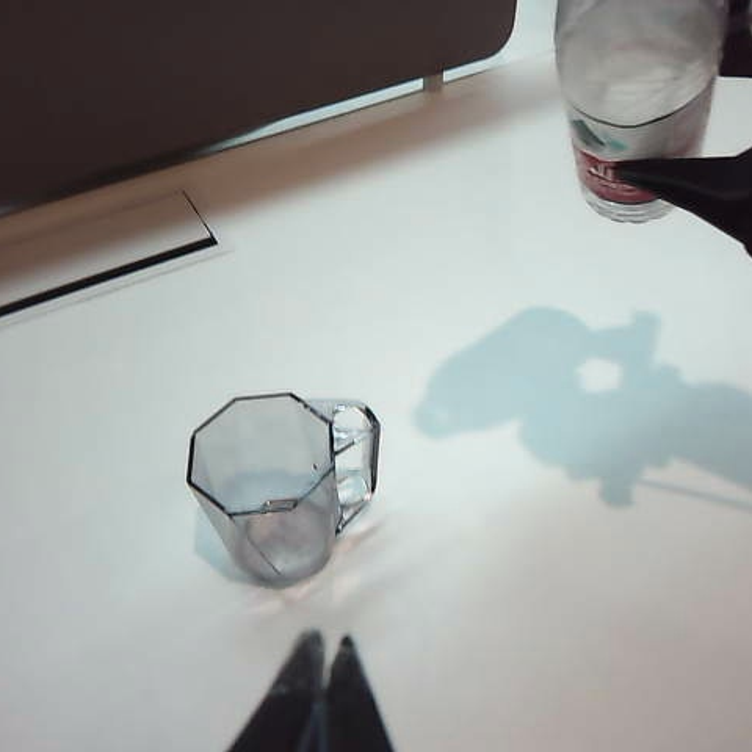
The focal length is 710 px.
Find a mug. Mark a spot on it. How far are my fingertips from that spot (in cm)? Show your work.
Where the fingertips would meet: at (329, 663), depth ≈ 9.5 cm
Mug: at (282, 466), depth ≈ 45.8 cm
Ahead = object depth - fingertip depth = 45.8 - 9.5 = 36.3 cm
Right of the fingertips ≈ -6.5 cm
Down from the fingertips ≈ 1.9 cm
Distance = √(ahead² + right² + down²) = √(36.3² + (-6.5)² + 1.9²) = 36.9 cm
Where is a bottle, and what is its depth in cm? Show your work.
Pixel: (638, 61)
Edge pixels: (567, 111), (708, 111)
Apparent size = 708 - 567 = 141 px
Physical size ≈ 6.1 cm
Distance = focal length × physical size / apparent size = 710 × 6.1 / 141 = 30.7 cm
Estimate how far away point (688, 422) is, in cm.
52.2
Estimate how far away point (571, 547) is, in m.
0.459
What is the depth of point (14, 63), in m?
0.581
